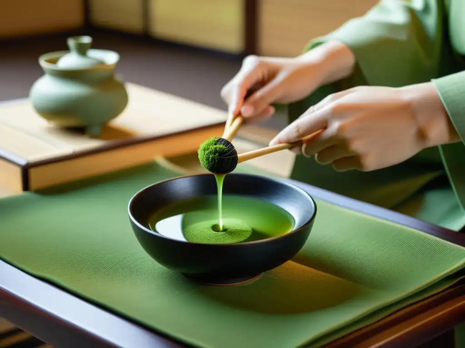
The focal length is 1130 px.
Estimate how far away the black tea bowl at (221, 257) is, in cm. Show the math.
Endpoints: (127, 213), (316, 213)
Actual span ≈ 14.1 cm
Span in the image = 316 − 127 = 189 px
Distance from the camera = focal length × actual span / span in the image = 1130 × 14.1 / 189 = 84.3 cm
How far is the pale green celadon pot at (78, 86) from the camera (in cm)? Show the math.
Endpoints: (90, 36), (90, 136)
Actual span ≈ 11.0 cm
Span in the image = 136 − 36 = 100 px
Distance from the camera = focal length × actual span / span in the image = 1130 × 11.0 / 100 = 124.3 cm
